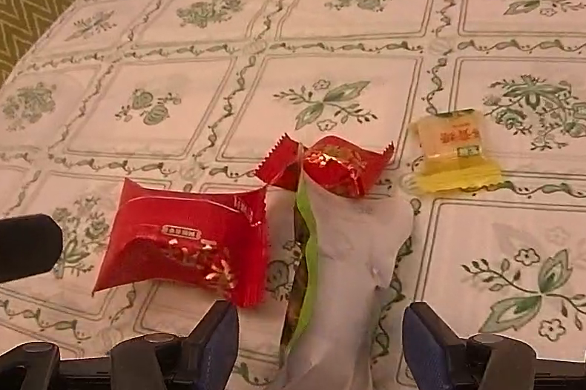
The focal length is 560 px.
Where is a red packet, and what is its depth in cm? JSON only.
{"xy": [207, 242], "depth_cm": 18.6}
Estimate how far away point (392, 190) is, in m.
0.21
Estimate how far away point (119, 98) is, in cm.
30.6
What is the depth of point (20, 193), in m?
0.27
